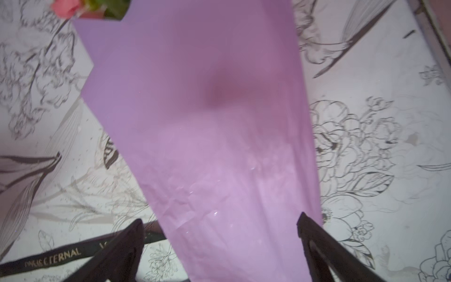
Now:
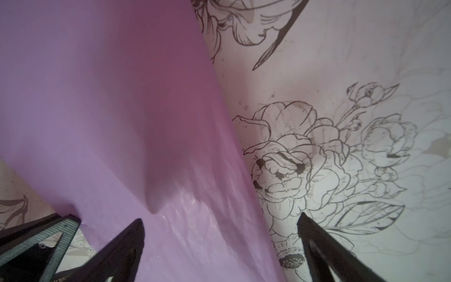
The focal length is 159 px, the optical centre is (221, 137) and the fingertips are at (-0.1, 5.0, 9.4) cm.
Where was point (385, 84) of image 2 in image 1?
[386, 99]
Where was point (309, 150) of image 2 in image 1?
[341, 133]
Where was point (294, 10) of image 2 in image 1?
[343, 50]
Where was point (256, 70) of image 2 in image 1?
[315, 78]
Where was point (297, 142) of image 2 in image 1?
[334, 128]
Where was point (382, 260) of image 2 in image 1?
[379, 216]
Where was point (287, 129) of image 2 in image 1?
[329, 118]
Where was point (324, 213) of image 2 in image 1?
[346, 179]
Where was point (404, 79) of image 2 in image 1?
[396, 98]
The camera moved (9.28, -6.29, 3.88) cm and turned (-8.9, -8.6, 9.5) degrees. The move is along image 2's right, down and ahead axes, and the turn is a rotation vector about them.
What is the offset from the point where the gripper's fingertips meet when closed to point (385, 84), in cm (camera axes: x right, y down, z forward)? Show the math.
Same point in image 1: (386, 99)
Lens distortion: small
Without the rotation = (386, 99) rotated by (8.9, 8.6, -9.5) degrees = (448, 23)
Disparity in x = 448 - 385 = 63 px
Pixels from centre = 448 - 221 = 227 px
Depth = (focal length · move right - pixels from centre · move ahead) / disparity = (159 · 9.28 - 227 · 3.88) / 63 = (1475.52 - 880.76) / 63 = 594.76 / 63 = 9.4 cm
Right of the camera ≈ 9.7 cm
Down from the camera ≈ -3.0 cm
From the fingertips = (right, down, depth) - fingertips = (9.7, -3.0, 9.4) - (-0.1, 5.0, 9.4) = (9.8, -8.0, 0.0) cm
Is that point where the fingertips would close? no
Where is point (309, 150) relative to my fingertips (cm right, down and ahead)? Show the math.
Same point in image 1: (341, 133)
Lens distortion: small
Without the rotation = (341, 133) rotated by (8.9, 8.6, -9.5) degrees = (383, 80)
Disparity in x = 383 - 309 = 74 px
Pixels from centre = 383 - 221 = 162 px
Depth = (focal length · move right - pixels from centre · move ahead) / disparity = (159 · 9.28 - 162 · 3.88) / 74 = (1475.52 - 628.56) / 74 = 846.96 / 74 = 11.4 cm
Right of the camera = (x - centre x) · depth / focal length = (309 - 221) · 11.4 / 159 = 6.3 cm
Down from the camera = (y - centre y) · depth / focal length = (150 - 137) · 11.4 / 159 = 0.9 cm
From the fingertips = (right, down, depth) - fingertips = (6.3, 0.9, 11.4) - (-0.1, 5.0, 9.4) = (6.4, -4.1, 2.0) cm
Is that point where the fingertips would close? no
